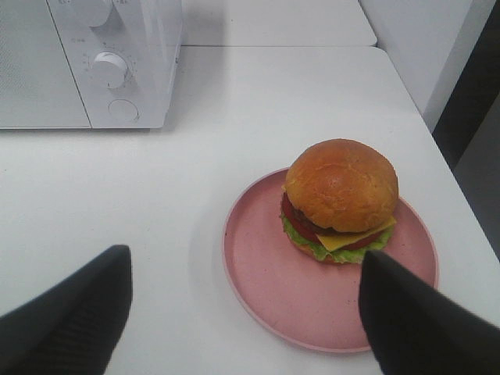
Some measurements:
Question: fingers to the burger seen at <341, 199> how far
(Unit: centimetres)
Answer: 23.4 cm

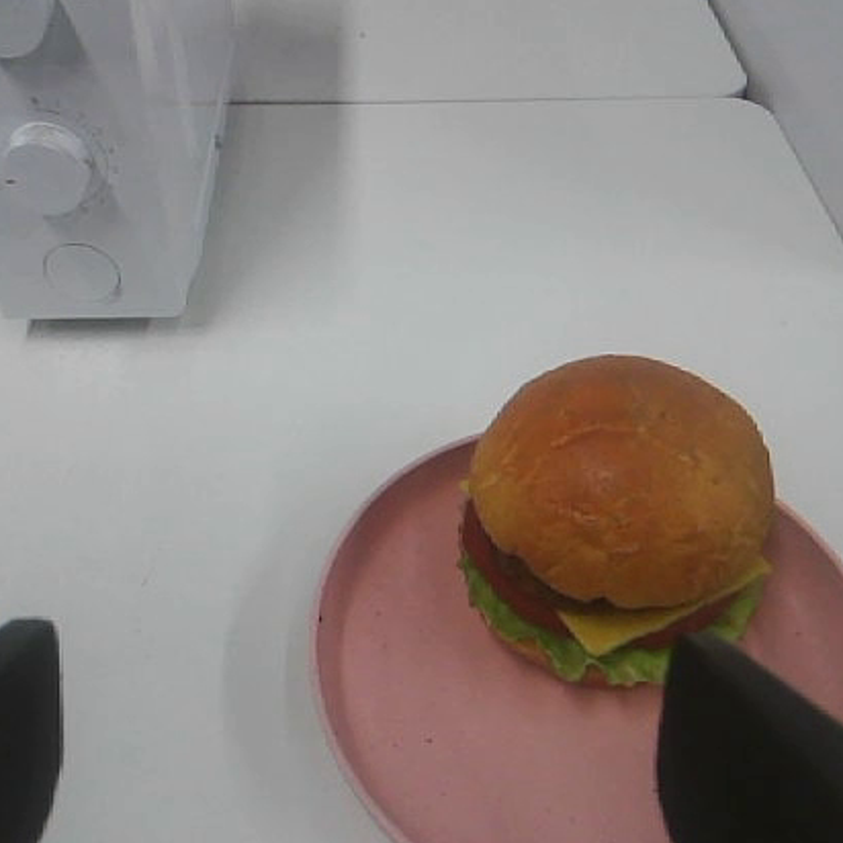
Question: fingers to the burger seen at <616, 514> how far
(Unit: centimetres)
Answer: 22.8 cm

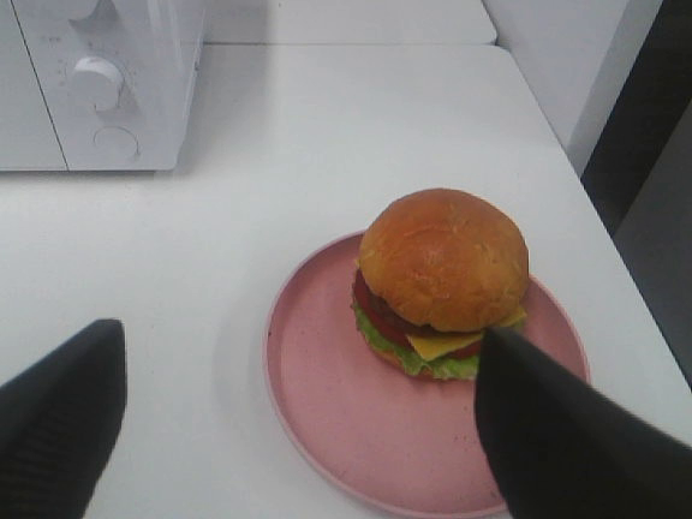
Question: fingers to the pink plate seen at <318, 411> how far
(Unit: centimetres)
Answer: 27.3 cm

